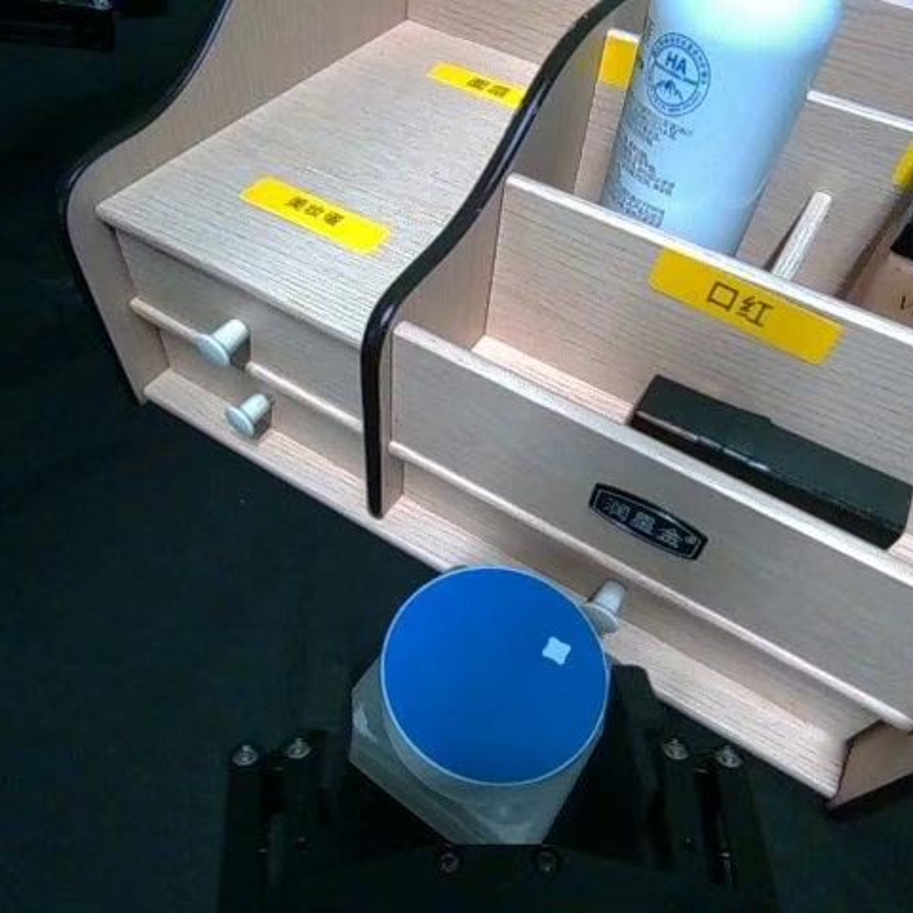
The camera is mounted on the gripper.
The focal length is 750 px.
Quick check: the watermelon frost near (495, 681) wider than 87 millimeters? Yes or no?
No
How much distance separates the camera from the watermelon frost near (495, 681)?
173 millimeters
